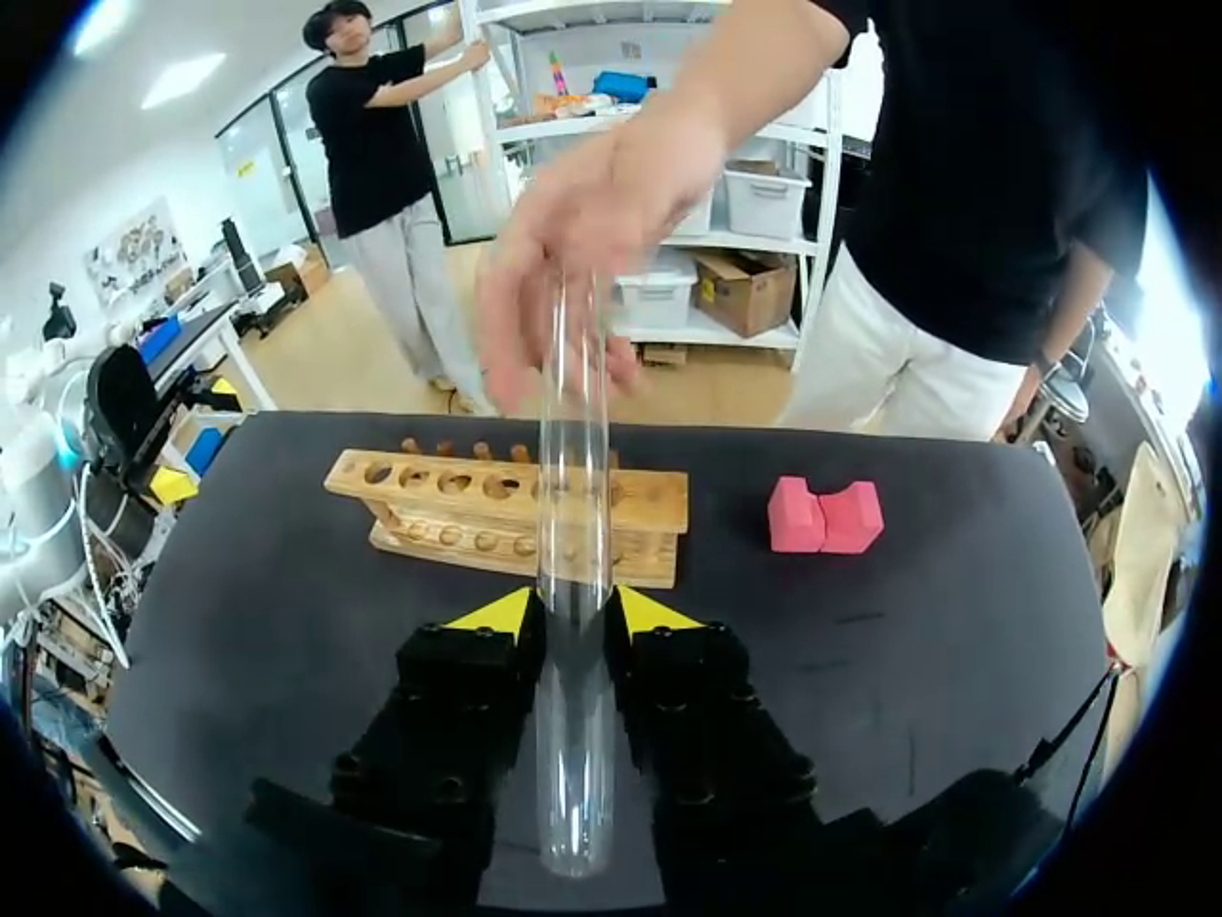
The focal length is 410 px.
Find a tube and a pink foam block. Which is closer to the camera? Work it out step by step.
Tube: at (575, 702), depth ≈ 9.4 cm
Pink foam block: at (795, 514), depth ≈ 24.6 cm
Compare the depths: 9.4 < 24.6
Answer: tube
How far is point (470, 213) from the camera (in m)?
2.98
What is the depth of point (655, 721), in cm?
6.1
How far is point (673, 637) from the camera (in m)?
0.08
